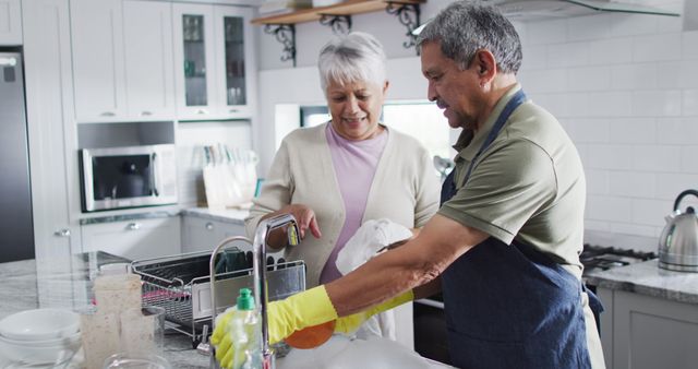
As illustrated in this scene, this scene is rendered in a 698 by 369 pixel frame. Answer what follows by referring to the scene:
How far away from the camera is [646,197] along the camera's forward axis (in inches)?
132

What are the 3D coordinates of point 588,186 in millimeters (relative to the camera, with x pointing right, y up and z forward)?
(1071, -7, 3553)

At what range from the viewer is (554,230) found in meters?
1.73

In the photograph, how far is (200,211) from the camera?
16.8ft

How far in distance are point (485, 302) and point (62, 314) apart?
1.03m

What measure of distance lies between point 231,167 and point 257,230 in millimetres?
3918

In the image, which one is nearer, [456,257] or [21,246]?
[456,257]

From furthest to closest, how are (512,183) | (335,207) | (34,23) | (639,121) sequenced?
1. (34,23)
2. (639,121)
3. (335,207)
4. (512,183)

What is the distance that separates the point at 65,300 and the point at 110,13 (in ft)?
9.32

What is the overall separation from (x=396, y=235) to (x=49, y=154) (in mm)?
3098

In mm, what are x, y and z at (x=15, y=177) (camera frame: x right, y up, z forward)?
(-1904, 41, 4539)

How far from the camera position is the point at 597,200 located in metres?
3.53

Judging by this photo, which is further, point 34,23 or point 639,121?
point 34,23

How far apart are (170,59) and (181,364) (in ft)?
11.8

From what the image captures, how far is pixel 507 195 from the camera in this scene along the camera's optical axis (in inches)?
63.7

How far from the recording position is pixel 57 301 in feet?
8.14

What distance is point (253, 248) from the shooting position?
150cm

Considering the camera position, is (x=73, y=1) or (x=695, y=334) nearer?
(x=695, y=334)

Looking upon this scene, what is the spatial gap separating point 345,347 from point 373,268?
236 millimetres

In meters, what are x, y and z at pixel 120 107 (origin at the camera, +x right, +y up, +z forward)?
(-1.43, 0.48, 4.96)

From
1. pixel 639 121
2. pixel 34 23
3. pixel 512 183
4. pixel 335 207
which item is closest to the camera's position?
pixel 512 183

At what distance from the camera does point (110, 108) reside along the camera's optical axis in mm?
4926

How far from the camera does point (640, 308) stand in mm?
2803
